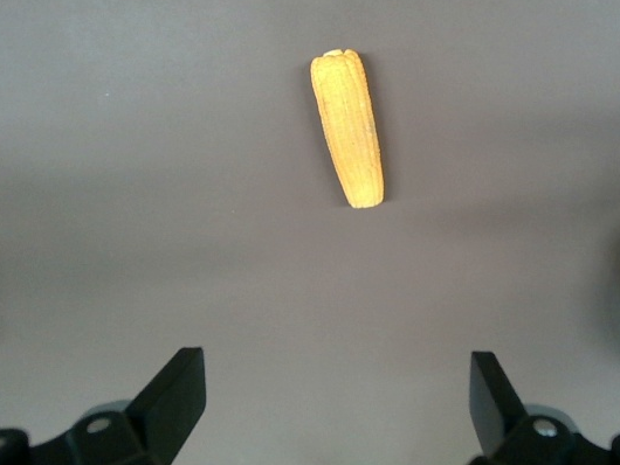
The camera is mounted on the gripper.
camera range to the corn at (348,144): 0.43 m.
true width of the corn at (348,144): 0.05 m.
est. length of the corn at (348,144): 0.15 m.
